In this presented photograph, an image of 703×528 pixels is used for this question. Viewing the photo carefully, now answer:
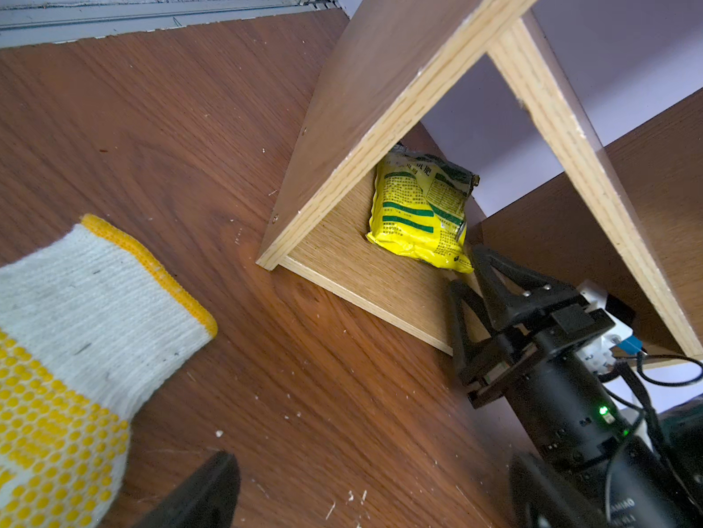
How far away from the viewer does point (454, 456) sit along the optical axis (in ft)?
0.809

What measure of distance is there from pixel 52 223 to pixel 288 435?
0.155 metres

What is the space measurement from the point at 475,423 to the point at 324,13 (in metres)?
0.511

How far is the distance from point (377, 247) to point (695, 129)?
36.6 cm

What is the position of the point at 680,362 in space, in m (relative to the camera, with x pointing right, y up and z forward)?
(0.287, -0.080, 0.238)

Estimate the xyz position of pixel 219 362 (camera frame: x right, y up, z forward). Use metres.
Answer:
(-0.073, -0.051, 0.169)

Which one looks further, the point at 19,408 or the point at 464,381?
the point at 464,381

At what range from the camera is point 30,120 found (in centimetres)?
16.6

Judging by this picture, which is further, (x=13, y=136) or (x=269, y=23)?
(x=269, y=23)

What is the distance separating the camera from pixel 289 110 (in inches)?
11.52

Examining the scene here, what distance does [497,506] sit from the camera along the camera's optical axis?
0.257 meters

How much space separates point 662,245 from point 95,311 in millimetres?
440

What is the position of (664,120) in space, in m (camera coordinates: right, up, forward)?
(0.363, 0.156, 0.331)

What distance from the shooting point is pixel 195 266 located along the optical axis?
0.182 meters

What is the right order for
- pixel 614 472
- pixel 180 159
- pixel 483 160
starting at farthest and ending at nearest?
pixel 483 160 > pixel 180 159 > pixel 614 472

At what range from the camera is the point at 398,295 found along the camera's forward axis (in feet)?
0.842

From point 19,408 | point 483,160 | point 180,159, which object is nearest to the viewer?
point 19,408

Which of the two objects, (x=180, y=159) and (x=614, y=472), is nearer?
(x=614, y=472)

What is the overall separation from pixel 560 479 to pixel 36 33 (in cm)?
32.4

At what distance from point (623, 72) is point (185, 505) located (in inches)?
22.92

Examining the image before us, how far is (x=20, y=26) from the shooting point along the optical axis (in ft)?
0.641

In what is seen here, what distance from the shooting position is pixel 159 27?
24.9 cm

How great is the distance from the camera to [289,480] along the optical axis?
0.166m
